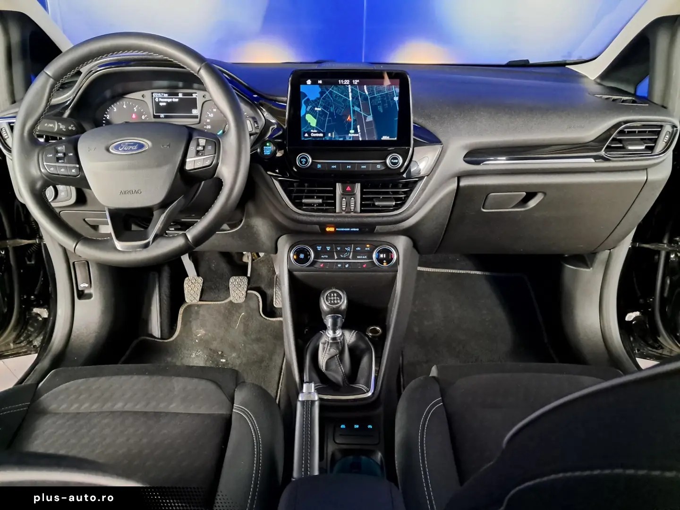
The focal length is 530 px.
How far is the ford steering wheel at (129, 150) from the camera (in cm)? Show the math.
Endpoints: (11, 148), (249, 148)
Physical size ~ 38.5 cm
Size in the image = 249 - 11 = 238 px
Distance = focal length * physical size / size in the image = 530 * 38.5 / 238 = 85.7 cm
